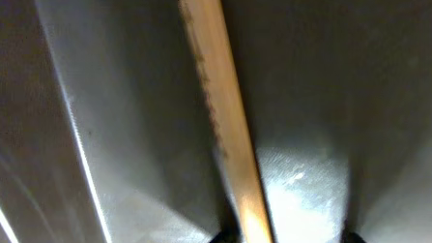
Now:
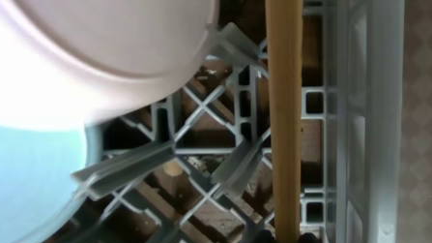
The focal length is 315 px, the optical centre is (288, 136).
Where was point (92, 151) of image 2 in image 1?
out of view
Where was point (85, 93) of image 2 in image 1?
out of view
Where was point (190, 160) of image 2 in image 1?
out of view
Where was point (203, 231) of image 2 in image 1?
out of view
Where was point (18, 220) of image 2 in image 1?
out of view
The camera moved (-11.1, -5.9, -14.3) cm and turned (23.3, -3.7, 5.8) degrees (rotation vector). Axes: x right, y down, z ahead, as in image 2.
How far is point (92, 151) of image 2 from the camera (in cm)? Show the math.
In image 1: out of view, so can't triangulate
Depth ≈ 14.5 cm
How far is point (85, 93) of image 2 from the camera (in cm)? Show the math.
In image 1: out of view, so can't triangulate
Depth ≈ 10.1 cm
